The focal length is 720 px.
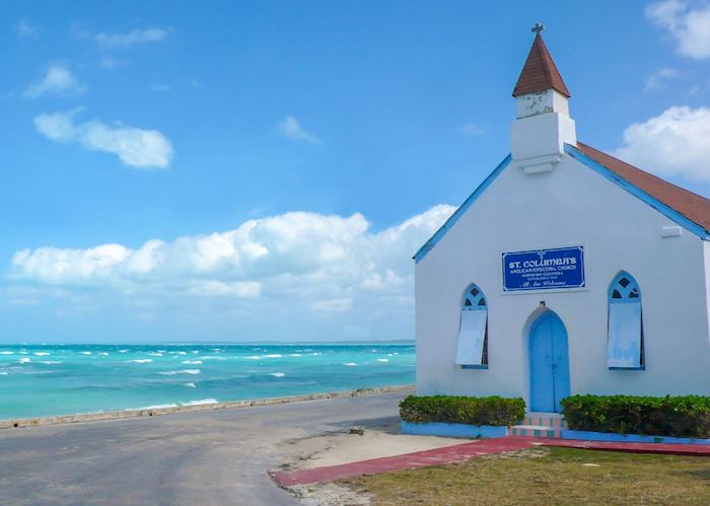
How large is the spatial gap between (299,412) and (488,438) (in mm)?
10168

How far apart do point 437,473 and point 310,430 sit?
7.90 metres

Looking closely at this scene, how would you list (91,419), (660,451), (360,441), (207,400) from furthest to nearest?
(207,400) → (91,419) → (360,441) → (660,451)

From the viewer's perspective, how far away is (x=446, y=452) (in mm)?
15000

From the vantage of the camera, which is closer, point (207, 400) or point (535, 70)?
point (535, 70)

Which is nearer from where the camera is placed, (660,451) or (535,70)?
(660,451)

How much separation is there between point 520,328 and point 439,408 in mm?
2877

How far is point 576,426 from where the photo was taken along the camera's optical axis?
16.2m

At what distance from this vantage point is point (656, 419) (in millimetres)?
15148

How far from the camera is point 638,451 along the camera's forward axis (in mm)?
14398

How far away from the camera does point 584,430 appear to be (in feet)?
52.6

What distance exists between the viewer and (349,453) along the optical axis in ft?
50.4

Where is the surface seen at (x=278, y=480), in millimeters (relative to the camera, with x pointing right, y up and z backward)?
(-1310, -3887, -12289)

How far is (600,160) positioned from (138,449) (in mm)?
13250

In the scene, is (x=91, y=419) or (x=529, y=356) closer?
(x=529, y=356)

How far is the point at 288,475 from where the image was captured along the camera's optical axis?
12781mm

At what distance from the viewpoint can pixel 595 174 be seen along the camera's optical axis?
17.4 meters

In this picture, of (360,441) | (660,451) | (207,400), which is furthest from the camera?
(207,400)

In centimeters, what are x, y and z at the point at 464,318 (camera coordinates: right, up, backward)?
(290, -176, -1912)

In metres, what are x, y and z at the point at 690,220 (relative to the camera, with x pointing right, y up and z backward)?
(7.41, 0.72, -15.88)

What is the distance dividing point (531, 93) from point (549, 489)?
36.0ft

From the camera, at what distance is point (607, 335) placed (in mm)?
16797

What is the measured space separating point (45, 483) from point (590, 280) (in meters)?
12.4
